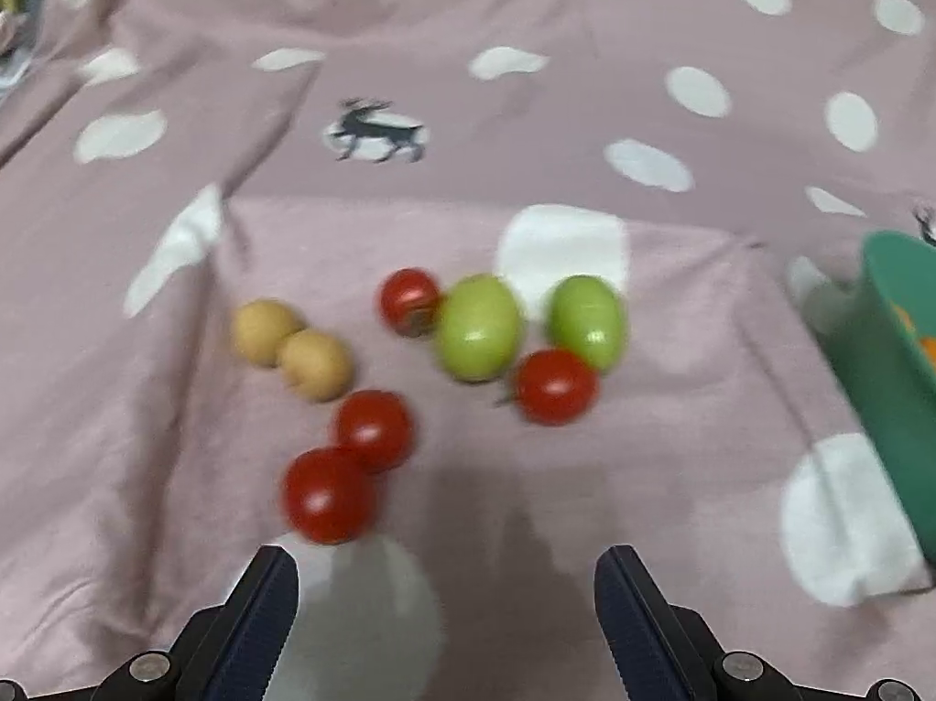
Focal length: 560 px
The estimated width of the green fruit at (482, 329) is 35 mm.
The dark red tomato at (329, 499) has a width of 29 mm.
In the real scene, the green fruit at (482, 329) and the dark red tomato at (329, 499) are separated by 86 mm, point to point.
